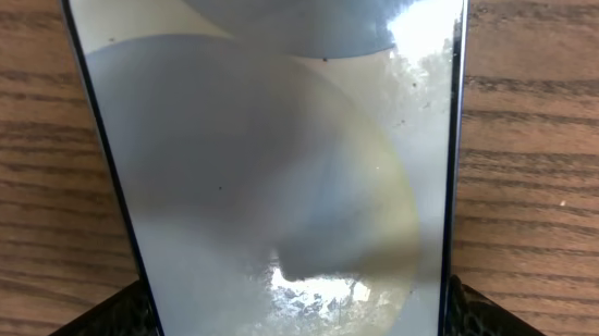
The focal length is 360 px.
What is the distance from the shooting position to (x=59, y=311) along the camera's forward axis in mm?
100

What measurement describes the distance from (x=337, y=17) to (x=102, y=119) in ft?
0.18

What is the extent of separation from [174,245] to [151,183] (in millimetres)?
16

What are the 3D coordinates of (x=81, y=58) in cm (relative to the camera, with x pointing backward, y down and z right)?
(-7.6, -2.3, -4.6)

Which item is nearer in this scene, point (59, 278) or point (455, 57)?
point (455, 57)

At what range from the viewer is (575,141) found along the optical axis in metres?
0.08

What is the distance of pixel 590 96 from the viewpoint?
0.08m

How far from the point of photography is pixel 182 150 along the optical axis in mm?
78

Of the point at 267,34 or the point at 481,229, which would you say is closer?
the point at 267,34

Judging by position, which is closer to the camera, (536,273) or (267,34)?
(267,34)

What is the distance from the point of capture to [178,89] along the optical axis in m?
0.07

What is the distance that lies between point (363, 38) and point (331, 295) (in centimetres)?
6.0

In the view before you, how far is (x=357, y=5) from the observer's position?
6.8cm

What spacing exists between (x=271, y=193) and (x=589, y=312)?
101 millimetres

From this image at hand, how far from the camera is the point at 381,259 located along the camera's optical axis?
0.08 m

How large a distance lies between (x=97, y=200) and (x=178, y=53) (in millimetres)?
44

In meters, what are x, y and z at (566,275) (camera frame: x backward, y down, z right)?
(-0.096, 0.030, 0.075)

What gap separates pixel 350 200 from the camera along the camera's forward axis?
0.262 ft

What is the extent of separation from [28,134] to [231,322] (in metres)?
0.07

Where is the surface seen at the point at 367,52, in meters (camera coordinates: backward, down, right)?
(-0.071, -0.023, 0.014)

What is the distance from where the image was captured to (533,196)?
0.290ft
